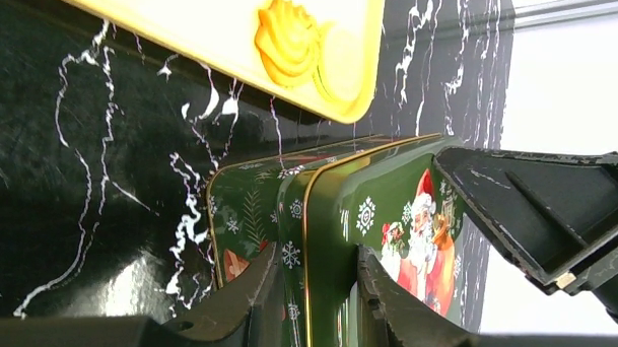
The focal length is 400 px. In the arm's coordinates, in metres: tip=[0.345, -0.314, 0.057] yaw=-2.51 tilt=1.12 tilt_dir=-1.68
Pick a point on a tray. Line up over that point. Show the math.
Tray: pixel (197, 8)
Going straight down, the gripper lands at: (222, 240)
Gap right in the image ≈ -0.014 m
Gap up in the image ≈ 0.097 m
Image right, in the arm's axes = (cos(yaw), sin(yaw)) = (cos(-2.51), sin(-2.51)) = (-0.807, -0.590)
Image up, in the arm's axes = (-sin(yaw), cos(yaw)) = (0.590, -0.807)
Move = gap right × image right + gap up × image up = -0.014 × (-0.807, -0.590) + 0.097 × (0.590, -0.807) = (0.069, -0.070) m
Goal = tip + move = (0.345, -0.314) + (0.069, -0.070) = (0.414, -0.384) m
Length of the move = √(0.069² + (-0.070)²) = 0.098 m
Already lined up (within 0.02 m)? 0.098 ≥ 0.02, so no
